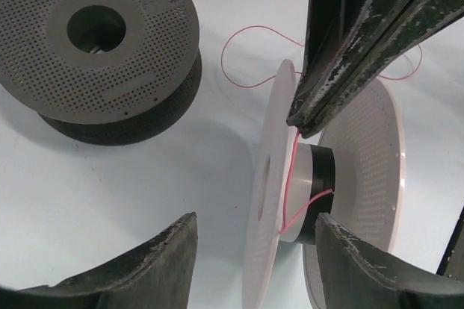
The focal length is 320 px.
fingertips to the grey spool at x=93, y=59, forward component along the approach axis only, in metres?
Estimated 0.202 m.
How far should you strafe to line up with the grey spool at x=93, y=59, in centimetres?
Something like 15.7 cm to the left.
